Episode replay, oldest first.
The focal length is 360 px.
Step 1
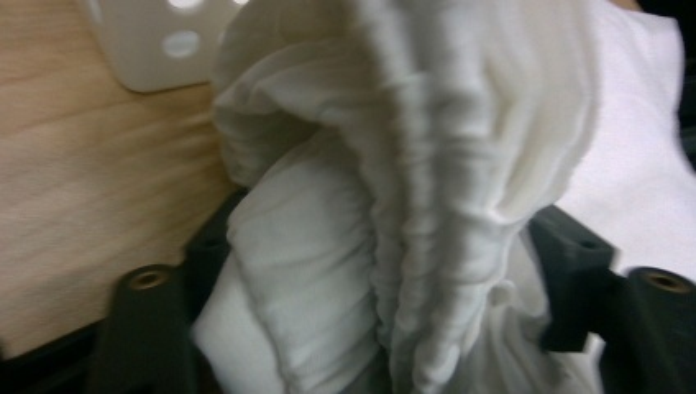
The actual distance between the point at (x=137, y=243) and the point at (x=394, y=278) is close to 6.6 centimeters.
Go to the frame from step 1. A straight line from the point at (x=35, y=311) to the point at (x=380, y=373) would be 7.6 centimeters long.
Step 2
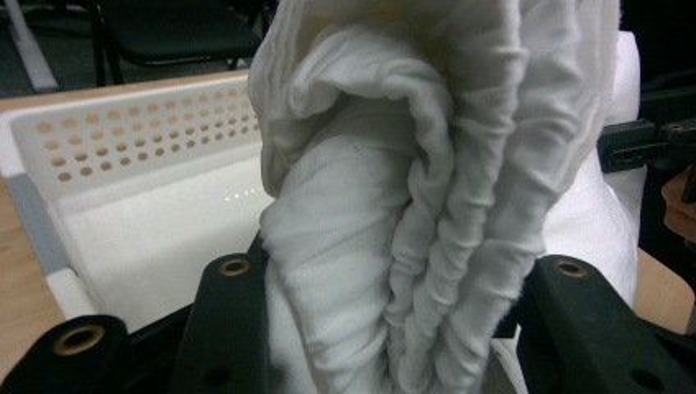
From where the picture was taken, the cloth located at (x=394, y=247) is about 7.5 centimeters away.
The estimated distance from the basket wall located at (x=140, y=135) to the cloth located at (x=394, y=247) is 30.9 centimeters.
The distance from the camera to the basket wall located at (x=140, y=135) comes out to 30.9 centimeters.
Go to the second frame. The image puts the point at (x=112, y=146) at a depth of 29.8 centimeters.
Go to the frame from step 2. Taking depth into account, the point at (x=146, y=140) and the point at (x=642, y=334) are 35.2 centimeters apart.
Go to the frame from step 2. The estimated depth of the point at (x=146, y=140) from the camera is 31.6 centimeters.
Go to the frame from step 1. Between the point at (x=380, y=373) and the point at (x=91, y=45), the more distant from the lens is the point at (x=91, y=45).
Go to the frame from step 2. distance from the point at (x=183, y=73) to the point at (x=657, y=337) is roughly 152.9 centimeters
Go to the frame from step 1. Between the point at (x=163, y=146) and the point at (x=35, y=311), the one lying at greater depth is the point at (x=163, y=146).
